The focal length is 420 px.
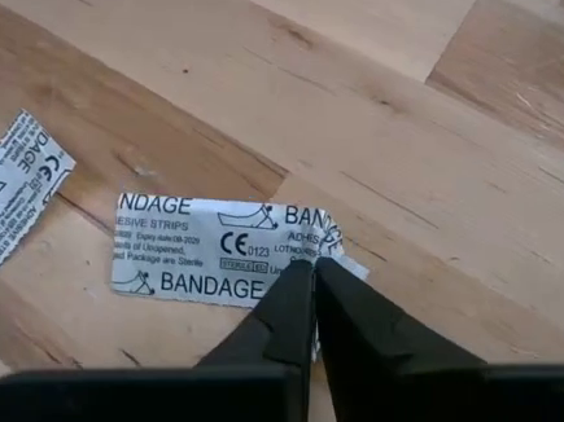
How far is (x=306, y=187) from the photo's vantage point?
95 mm

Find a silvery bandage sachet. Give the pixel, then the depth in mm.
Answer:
(205, 250), 95 mm

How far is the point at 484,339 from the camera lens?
0.287ft

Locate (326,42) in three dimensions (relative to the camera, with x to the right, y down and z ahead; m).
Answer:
(0.011, -0.042, 0.103)

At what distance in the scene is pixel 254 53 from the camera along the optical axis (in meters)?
0.103

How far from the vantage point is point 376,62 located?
0.330 ft

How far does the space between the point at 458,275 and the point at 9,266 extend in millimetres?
101

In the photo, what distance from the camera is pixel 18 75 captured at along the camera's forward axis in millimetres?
105

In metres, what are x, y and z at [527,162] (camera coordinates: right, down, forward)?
(0.055, -0.011, 0.094)

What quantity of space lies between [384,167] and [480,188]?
0.021 m

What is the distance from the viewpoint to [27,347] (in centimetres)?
9.2

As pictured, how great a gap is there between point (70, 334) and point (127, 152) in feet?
0.141

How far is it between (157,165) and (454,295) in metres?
0.072

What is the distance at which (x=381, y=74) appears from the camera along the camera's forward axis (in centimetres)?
10.0

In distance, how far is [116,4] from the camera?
0.107 m
